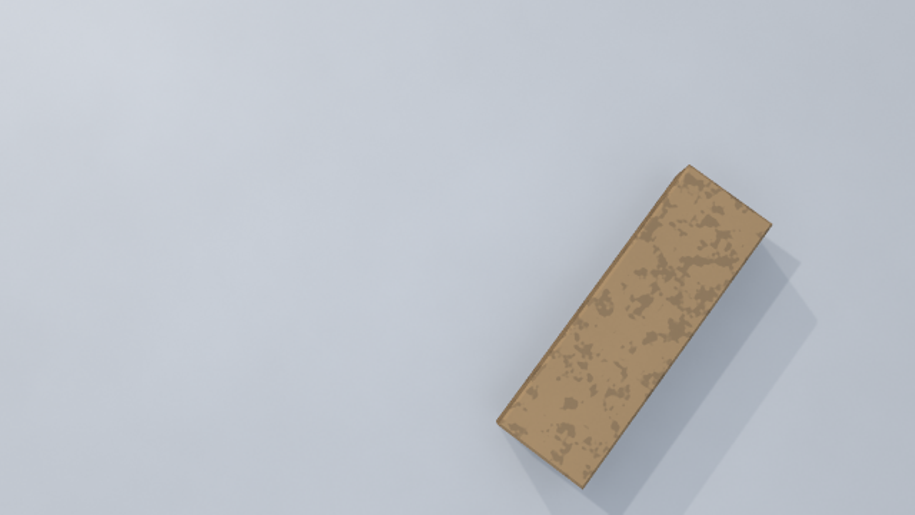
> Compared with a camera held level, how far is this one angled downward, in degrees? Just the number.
83
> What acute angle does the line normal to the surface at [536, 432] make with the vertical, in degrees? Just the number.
0
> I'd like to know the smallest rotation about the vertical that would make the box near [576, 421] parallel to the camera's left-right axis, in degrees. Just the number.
53
